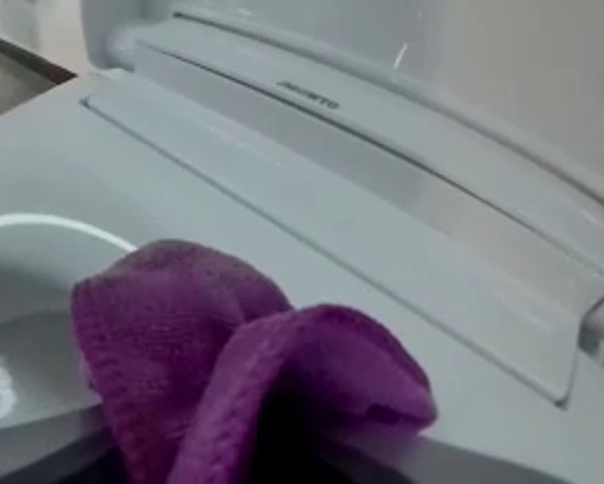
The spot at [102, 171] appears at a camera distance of 17 centimeters.
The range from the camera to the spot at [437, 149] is 16 centimeters.
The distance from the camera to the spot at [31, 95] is 100 centimeters.
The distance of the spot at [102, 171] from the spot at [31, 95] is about 131 centimeters.
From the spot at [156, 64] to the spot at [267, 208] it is 13 centimeters.
